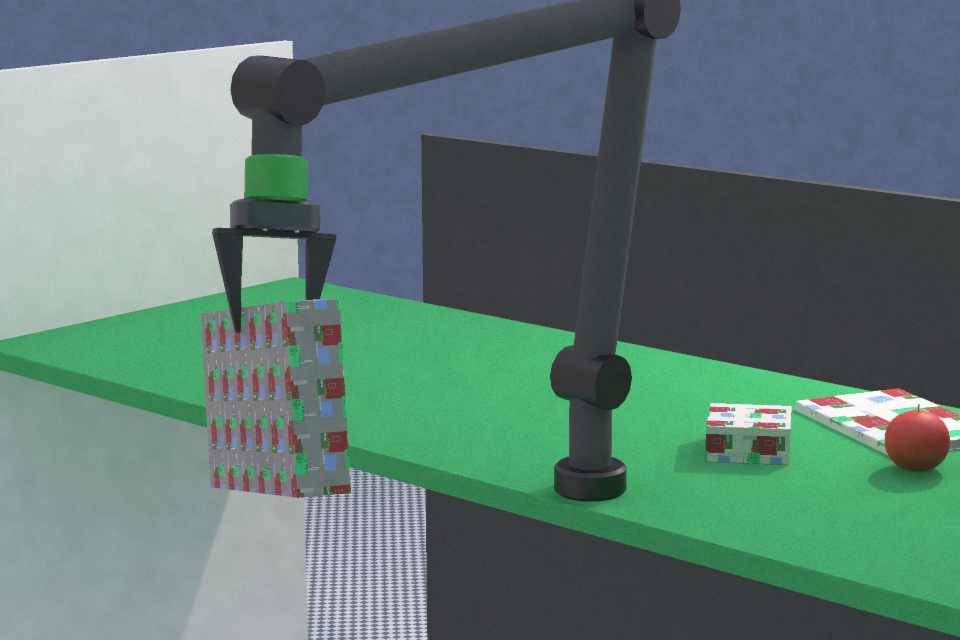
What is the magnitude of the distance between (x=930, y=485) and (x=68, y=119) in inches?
60.65

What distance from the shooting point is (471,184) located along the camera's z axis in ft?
12.845

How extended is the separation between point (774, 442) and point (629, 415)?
0.287m

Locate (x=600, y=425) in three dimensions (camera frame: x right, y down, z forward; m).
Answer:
(0.144, 0.126, 2.483)

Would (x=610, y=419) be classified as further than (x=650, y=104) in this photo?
No

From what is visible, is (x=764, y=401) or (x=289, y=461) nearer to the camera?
(x=289, y=461)

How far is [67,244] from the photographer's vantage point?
3.370 metres

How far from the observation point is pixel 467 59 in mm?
2263

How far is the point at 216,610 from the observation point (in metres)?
3.739

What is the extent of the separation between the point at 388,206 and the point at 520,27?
3.550 m

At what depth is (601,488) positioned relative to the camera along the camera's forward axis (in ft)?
8.139

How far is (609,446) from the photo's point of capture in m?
2.500

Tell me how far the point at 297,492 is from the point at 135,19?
151.06 inches

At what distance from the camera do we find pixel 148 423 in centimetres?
355.4

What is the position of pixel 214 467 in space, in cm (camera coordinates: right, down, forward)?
(-28.5, 15.8, 222.6)

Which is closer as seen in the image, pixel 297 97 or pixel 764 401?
pixel 297 97

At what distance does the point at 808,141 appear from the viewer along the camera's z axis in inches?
236.77

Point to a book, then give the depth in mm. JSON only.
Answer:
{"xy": [873, 414], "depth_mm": 2802}
